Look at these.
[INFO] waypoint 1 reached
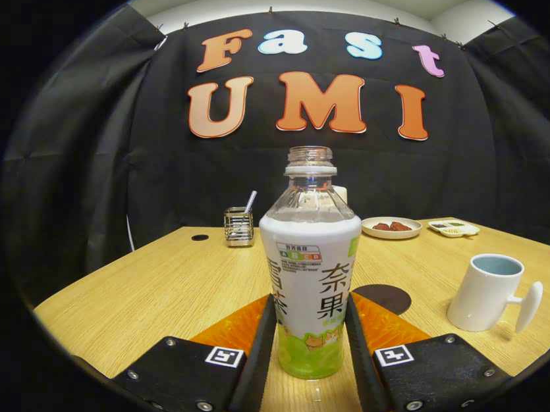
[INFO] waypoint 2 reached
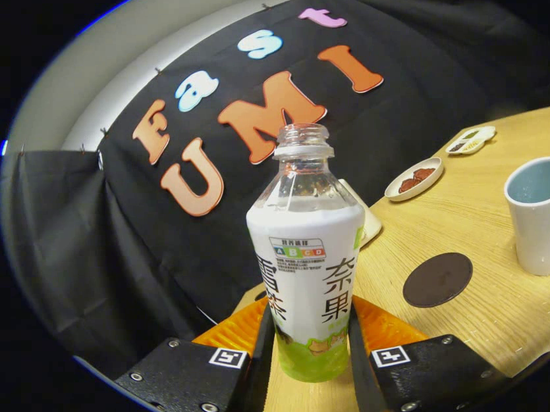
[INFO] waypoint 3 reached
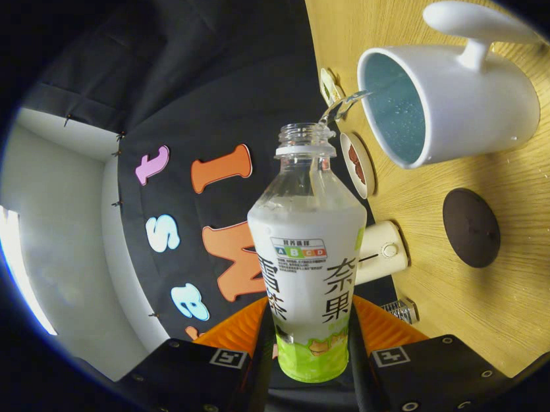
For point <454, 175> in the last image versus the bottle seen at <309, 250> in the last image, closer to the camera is the bottle seen at <309, 250> in the last image.
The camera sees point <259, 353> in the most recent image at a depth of 0.077 m.
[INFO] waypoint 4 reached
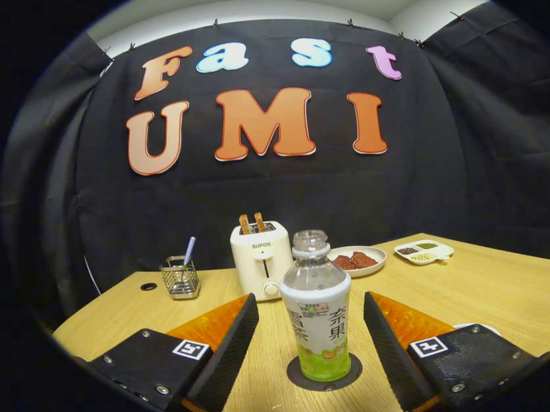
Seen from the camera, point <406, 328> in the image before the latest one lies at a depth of 0.078 m.
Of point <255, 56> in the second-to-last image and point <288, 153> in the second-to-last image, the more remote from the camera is point <255, 56> in the second-to-last image.
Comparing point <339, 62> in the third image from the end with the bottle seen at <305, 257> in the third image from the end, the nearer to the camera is the bottle seen at <305, 257> in the third image from the end.
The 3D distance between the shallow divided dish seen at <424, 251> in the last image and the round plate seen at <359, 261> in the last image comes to 0.183 m.
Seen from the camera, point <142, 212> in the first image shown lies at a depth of 0.795 m.
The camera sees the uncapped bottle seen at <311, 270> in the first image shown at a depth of 0.098 m.
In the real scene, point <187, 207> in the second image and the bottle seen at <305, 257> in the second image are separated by 0.847 m, point to point.
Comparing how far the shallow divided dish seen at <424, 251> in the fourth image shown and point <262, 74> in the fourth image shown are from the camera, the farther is point <262, 74> in the fourth image shown.
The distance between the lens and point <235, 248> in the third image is 0.769 m.
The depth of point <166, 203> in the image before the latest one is 0.920 m.
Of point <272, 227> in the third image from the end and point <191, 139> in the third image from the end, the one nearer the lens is point <272, 227> in the third image from the end.
